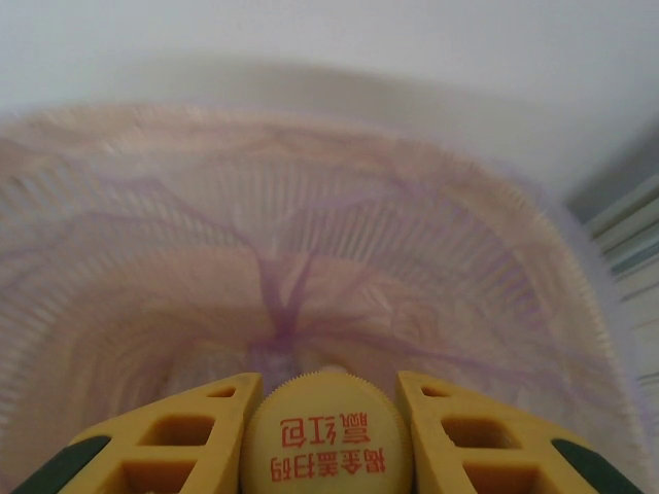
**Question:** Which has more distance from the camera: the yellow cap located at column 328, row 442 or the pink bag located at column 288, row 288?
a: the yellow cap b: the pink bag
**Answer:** b

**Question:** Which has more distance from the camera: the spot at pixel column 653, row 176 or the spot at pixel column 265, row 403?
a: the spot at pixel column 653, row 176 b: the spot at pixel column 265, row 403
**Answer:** a

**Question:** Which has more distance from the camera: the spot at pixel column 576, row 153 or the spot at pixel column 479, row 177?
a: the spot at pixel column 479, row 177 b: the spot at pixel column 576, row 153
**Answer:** b

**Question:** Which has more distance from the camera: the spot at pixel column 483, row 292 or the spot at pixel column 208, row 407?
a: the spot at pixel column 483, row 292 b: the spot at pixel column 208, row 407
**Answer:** a

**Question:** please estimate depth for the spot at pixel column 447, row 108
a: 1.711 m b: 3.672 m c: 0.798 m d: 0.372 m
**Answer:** d

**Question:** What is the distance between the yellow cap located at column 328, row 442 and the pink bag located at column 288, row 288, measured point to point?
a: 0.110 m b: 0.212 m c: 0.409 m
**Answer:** b

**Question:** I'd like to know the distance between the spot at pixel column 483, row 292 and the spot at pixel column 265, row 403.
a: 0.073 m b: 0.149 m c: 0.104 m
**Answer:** b

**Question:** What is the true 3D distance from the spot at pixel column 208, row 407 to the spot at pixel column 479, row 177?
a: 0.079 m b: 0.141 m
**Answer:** b

